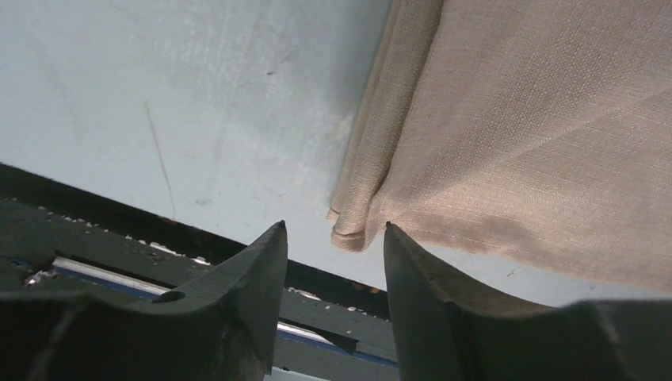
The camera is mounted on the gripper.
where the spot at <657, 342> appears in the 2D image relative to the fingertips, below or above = below
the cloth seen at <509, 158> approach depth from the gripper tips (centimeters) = 3.4
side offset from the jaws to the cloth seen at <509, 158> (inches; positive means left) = -3.3
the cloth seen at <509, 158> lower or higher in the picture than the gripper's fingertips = higher
